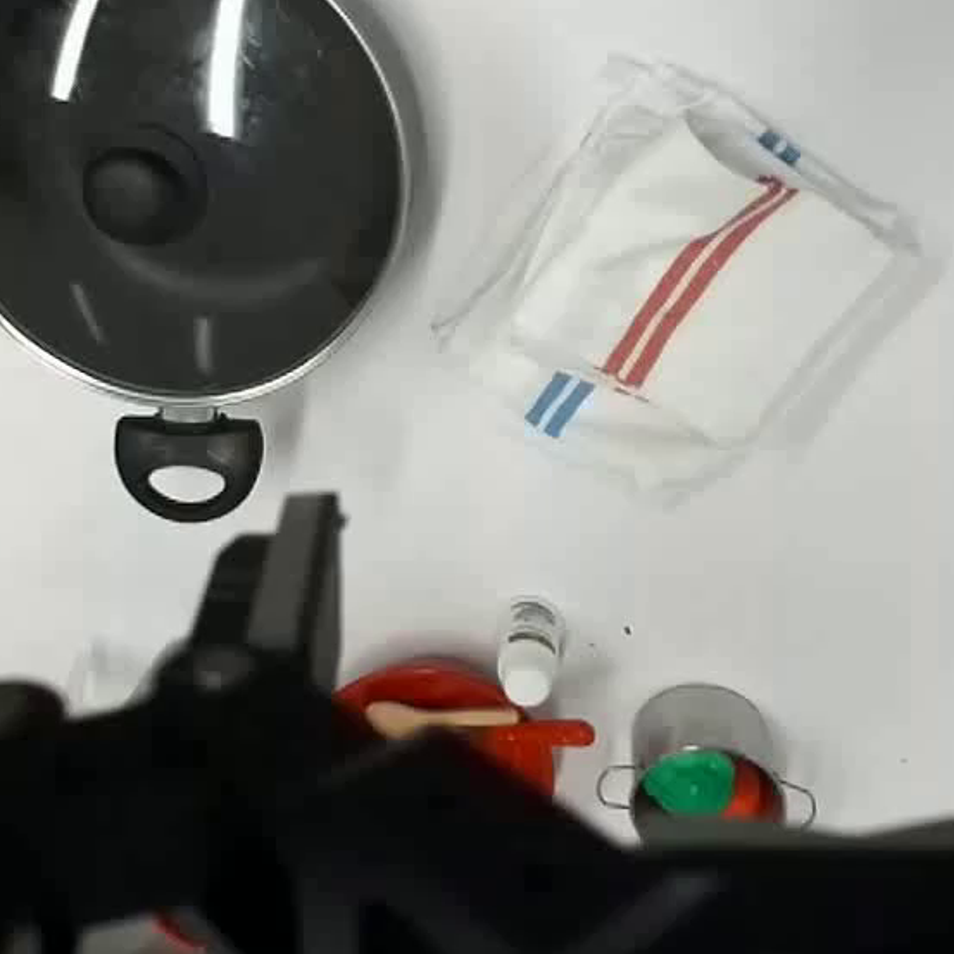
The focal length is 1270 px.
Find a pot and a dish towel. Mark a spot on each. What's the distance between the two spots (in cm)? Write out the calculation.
Pot: at (245, 190), depth ≈ 70.0 cm
Dish towel: at (706, 280), depth ≈ 67.6 cm
Gap across the image ≈ 25.5 cm
Depth gap = 70.0 - 67.6 = 2.4 cm
Straight-line distance = √(gap across the image² + depth gap²) = √(25.5² + 2.4²) = 25.6 cm
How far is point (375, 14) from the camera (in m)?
0.684
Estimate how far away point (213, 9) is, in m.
0.664
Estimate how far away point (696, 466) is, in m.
0.744
